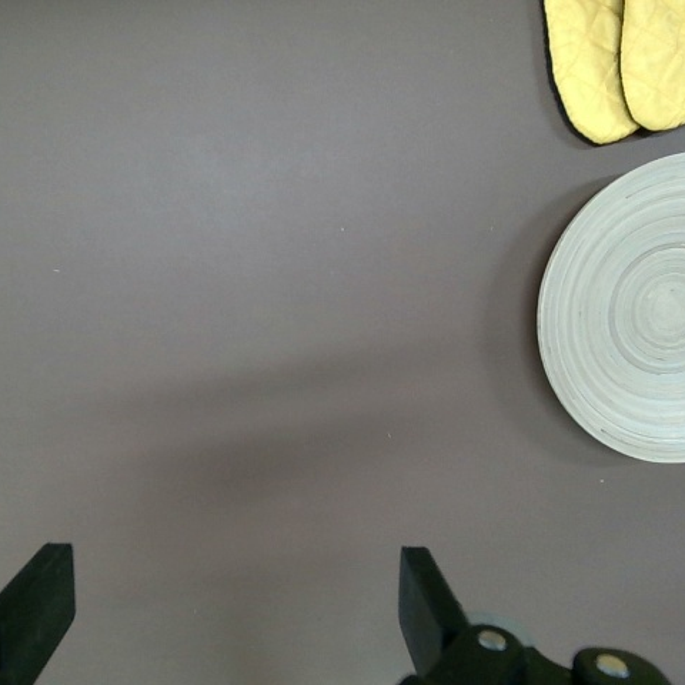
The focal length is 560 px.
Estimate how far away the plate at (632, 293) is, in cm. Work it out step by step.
Physical span ~ 27.8 cm
Opposite edges: (631, 171), (631, 455)
Span in pixels = 455 - 171 = 284 px
Distance from the camera = focal length * physical span / span in pixels = 560 * 27.8 / 284 = 54.8 cm
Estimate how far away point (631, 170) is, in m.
0.533
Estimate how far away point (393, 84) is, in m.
0.513
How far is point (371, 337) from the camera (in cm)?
55.0
